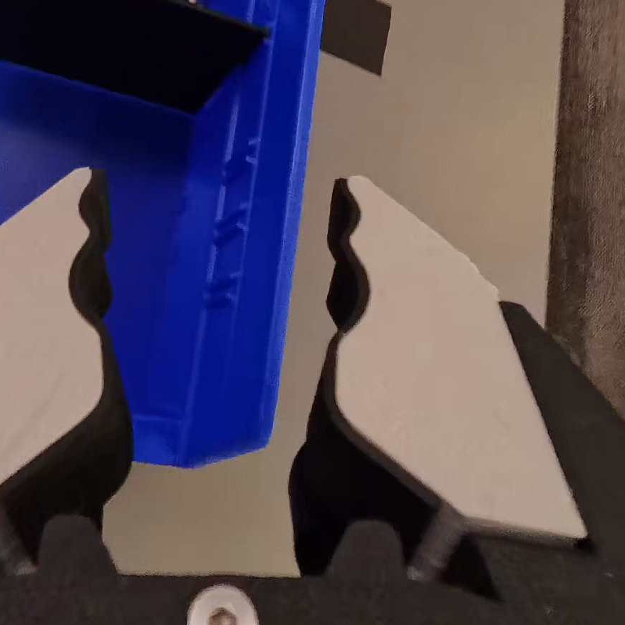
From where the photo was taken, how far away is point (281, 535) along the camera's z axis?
0.26 metres

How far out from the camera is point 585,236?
4.624ft

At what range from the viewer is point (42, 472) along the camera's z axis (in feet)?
0.21

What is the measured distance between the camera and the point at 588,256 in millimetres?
1405

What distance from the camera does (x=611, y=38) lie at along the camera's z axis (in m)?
1.54

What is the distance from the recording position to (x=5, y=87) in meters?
0.22

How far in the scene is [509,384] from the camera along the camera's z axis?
0.08 m

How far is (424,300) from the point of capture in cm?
9.5
